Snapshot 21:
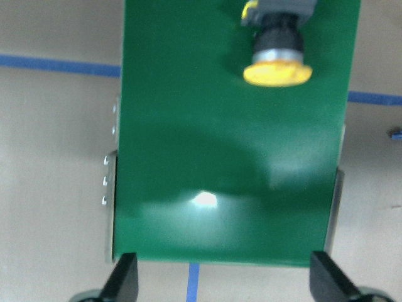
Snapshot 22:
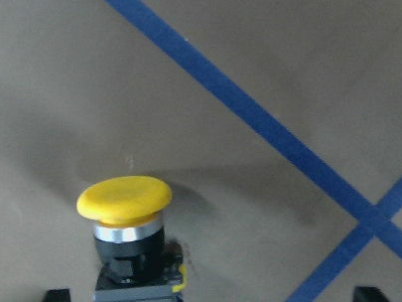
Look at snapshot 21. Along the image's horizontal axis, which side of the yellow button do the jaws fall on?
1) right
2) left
2) left
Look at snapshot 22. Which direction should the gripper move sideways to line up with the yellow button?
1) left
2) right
1) left
